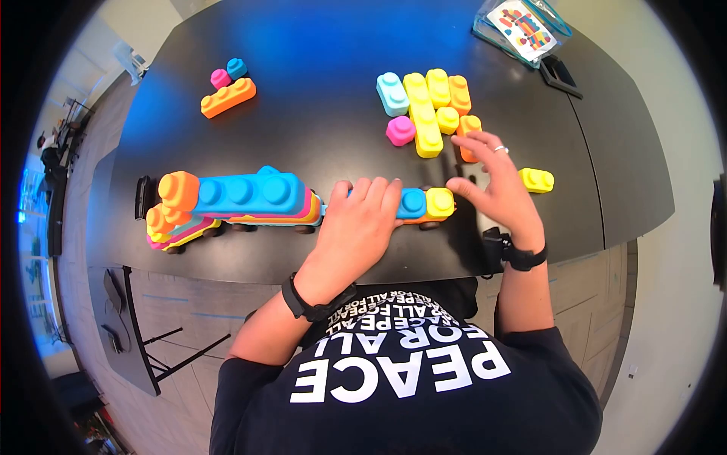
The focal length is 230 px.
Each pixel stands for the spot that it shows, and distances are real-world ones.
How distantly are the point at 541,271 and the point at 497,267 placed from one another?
100mm

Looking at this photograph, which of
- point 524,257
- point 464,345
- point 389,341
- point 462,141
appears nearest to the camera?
point 464,345

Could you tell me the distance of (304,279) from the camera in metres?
0.286

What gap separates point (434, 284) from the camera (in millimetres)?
489

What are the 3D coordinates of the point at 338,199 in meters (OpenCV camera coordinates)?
(-0.047, -0.043, 0.299)

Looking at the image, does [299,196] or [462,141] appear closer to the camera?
[299,196]

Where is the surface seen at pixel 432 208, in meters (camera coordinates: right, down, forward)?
(0.084, -0.034, 0.332)

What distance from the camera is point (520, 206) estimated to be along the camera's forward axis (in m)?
0.269

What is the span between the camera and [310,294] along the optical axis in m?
0.283

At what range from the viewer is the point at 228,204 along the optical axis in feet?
0.760

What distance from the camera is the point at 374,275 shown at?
39.2cm

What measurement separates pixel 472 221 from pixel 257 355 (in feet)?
1.412

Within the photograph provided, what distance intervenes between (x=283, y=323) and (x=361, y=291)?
0.487 ft

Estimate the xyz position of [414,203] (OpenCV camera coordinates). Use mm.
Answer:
(56, -41, 326)

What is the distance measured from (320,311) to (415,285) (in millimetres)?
236

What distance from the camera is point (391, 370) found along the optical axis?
0.693 feet

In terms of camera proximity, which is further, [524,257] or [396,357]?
[524,257]

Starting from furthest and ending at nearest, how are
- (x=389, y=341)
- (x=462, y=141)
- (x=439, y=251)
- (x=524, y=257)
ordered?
(x=439, y=251) → (x=462, y=141) → (x=524, y=257) → (x=389, y=341)

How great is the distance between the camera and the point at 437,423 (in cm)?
14.4

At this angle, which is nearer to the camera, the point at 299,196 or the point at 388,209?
the point at 299,196

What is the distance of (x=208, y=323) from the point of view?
1.003m

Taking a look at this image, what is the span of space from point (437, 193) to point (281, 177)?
21.1 cm

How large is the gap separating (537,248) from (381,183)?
0.801ft
